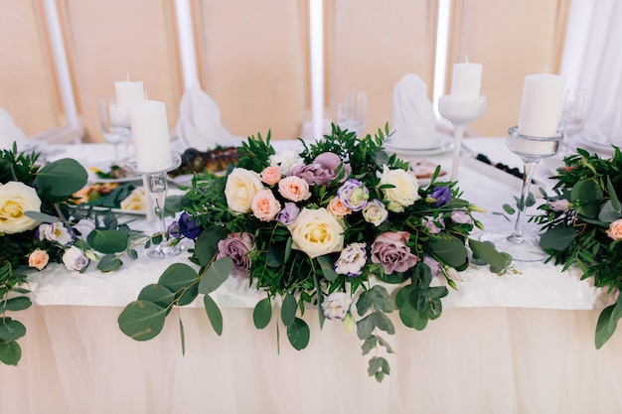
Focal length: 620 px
* **est. length of the white pillar candle at pixel 150,135:** 11.9 cm
* **breadth of the white pillar candle at pixel 150,135:** 5.9 cm
* **the white napkin at pixel 412,115 width:** 11.5 cm
* **true length of the white plate at pixel 424,151:** 18.7 cm
* **the floral arrangement at pixel 321,241 end-to-end length:** 59.9 cm
* **length of the tall glass candlestick at pixel 159,200:** 16.1 cm
